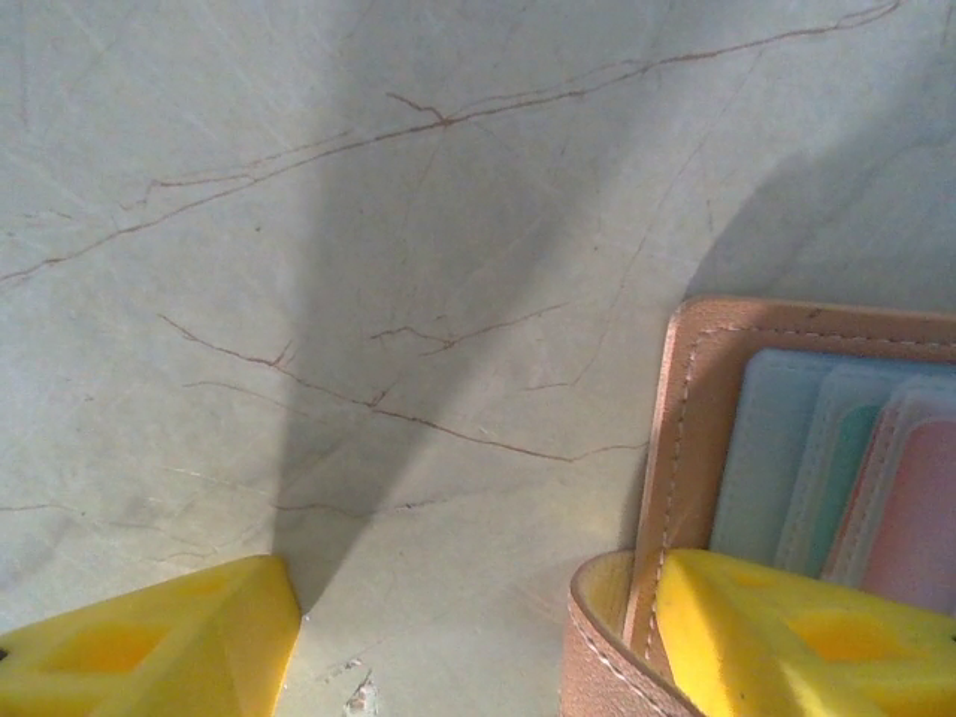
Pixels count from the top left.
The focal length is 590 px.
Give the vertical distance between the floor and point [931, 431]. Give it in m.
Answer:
0.016
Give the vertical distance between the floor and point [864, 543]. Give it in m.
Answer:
0.016
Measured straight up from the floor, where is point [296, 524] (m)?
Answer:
0.000
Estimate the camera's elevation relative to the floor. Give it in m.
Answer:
0.079
